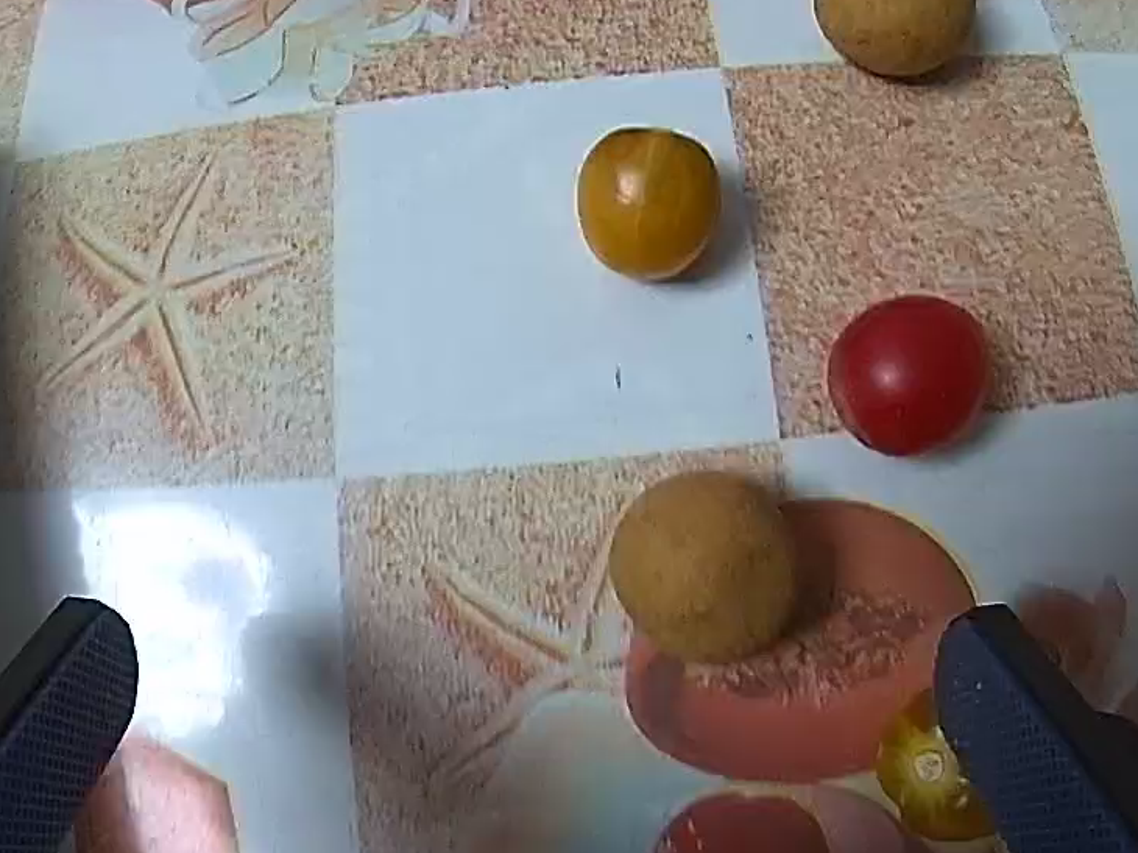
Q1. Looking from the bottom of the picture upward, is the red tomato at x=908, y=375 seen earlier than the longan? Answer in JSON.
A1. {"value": "no"}

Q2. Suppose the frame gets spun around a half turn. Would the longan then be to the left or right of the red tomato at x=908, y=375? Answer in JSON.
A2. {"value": "right"}

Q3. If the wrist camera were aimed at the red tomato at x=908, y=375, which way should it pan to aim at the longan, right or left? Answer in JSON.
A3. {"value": "left"}

